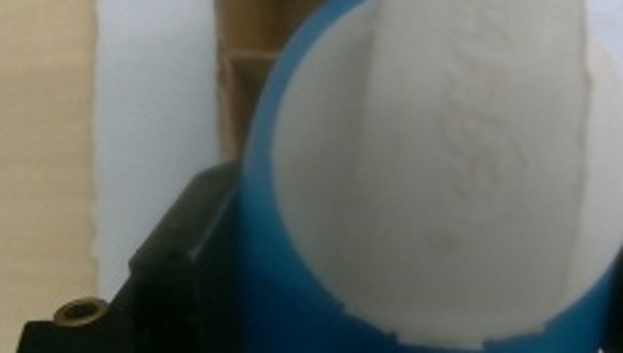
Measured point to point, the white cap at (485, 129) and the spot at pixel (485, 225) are 1.1 centimeters apart.
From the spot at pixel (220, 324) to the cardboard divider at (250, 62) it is 12.6 centimeters.
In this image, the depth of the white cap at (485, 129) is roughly 6.4 centimeters.
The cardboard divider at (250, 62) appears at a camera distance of 19.4 centimeters.
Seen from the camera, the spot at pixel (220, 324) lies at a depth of 8.3 centimeters.
